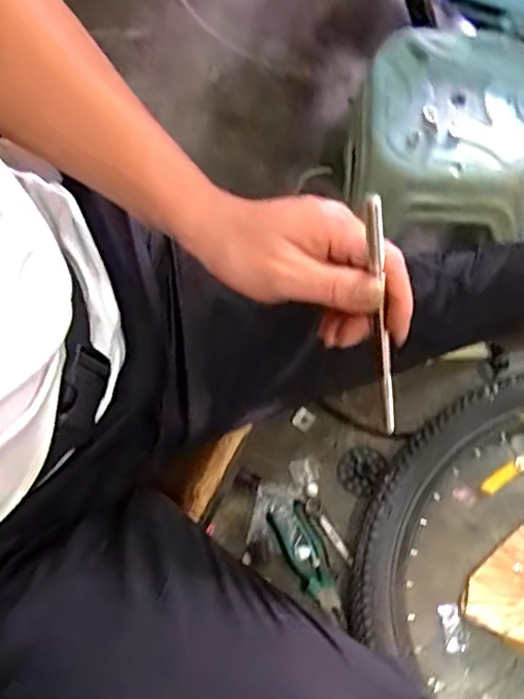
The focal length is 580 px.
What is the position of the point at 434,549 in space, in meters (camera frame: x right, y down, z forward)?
(0.253, 0.294, 0.775)

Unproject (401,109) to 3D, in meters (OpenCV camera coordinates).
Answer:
(0.186, -0.276, 0.825)

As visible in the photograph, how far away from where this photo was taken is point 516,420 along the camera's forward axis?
0.806m

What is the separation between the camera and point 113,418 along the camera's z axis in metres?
0.424

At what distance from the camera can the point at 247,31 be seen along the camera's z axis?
3.764ft

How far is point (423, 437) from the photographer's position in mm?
775

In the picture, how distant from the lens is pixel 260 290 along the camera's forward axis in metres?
0.387

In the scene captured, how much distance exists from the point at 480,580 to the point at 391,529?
6.47 inches

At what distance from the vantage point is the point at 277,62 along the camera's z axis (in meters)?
1.129

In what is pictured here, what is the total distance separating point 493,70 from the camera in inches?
32.34

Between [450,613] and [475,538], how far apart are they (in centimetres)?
11.6

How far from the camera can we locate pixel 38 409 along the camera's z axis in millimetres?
357

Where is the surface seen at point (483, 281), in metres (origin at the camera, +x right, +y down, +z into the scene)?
(0.279, -0.073, 0.737)

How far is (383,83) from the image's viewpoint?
2.772ft
